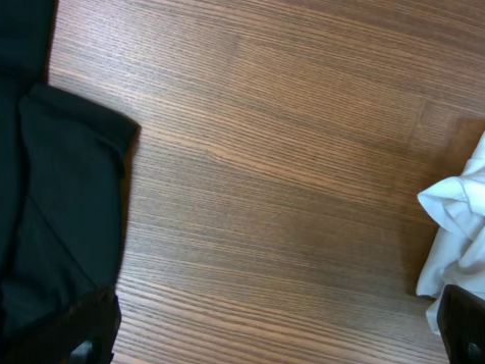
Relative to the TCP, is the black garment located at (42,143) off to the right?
no
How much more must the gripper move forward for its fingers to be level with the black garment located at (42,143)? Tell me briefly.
0.163 m in the pointing direction.
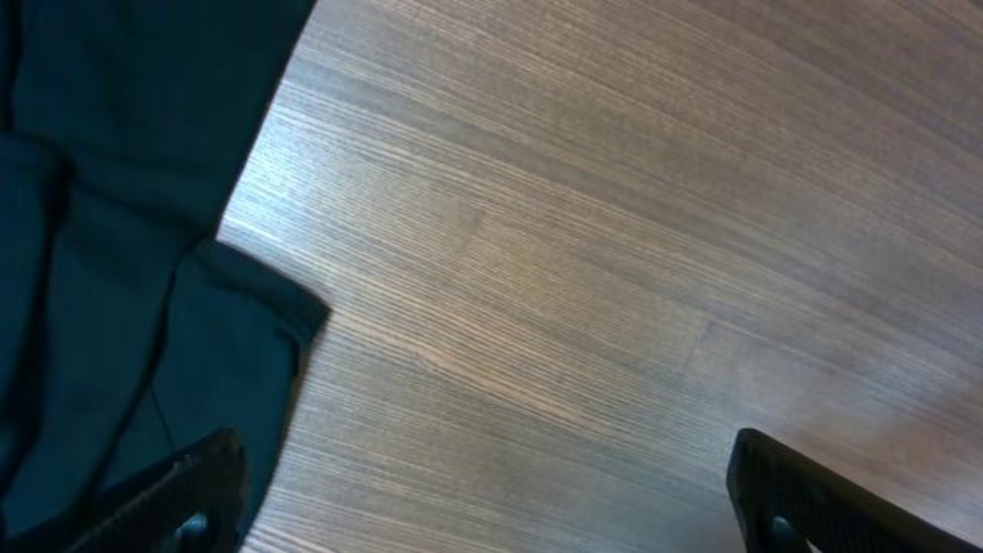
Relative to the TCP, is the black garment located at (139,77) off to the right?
no
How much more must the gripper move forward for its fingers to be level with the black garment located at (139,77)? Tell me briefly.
0.212 m in the pointing direction.
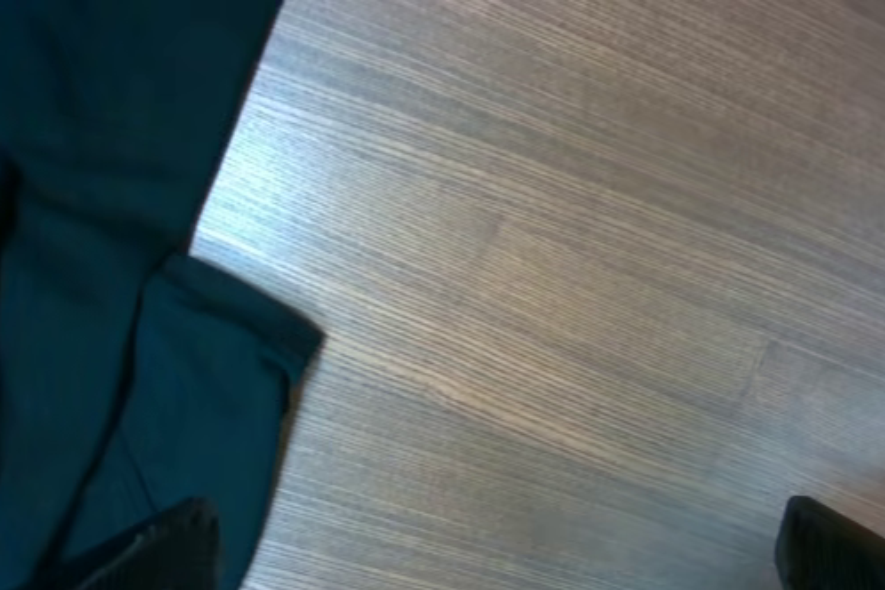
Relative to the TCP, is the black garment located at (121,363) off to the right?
no
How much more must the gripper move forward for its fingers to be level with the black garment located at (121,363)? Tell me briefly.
0.155 m in the pointing direction.
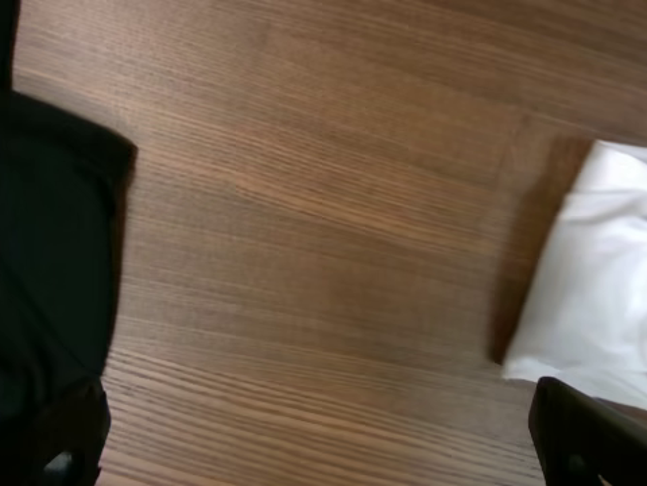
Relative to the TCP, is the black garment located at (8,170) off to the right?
no
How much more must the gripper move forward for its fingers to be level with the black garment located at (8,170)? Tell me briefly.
0.165 m in the pointing direction.
